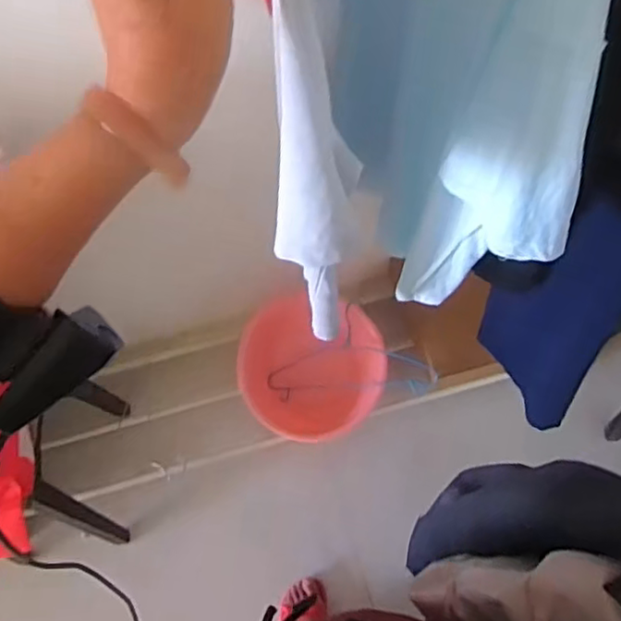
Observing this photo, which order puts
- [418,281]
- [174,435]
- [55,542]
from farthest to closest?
[174,435], [55,542], [418,281]

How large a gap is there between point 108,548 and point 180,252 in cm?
64.1

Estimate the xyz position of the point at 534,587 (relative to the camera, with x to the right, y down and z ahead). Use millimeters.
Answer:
(160, 198, 453)

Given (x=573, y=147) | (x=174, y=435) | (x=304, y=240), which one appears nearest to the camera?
(x=304, y=240)

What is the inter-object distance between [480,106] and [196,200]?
2.993ft

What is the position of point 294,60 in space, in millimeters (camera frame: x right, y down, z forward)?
(-9, -140, 353)

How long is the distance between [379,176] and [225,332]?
2.314 ft

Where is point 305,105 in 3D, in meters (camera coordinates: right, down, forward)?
(-0.003, -0.120, 0.371)

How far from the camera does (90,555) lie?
1299mm

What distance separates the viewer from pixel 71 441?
4.500ft

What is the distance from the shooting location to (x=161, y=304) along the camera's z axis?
1.414 meters

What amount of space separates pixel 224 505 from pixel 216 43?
1217 millimetres

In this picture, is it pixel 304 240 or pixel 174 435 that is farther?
pixel 174 435

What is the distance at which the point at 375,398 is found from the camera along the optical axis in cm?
134.1

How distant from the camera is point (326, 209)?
43.2 centimetres

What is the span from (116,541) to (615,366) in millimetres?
1144

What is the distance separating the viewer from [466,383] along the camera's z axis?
4.363ft

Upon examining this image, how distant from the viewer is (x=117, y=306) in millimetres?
1394

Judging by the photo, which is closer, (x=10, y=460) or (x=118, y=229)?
(x=10, y=460)

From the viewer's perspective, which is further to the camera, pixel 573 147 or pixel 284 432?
pixel 284 432

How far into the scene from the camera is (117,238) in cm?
135.7

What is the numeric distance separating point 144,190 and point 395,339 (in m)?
0.635

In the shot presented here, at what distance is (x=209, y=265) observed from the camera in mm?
1405
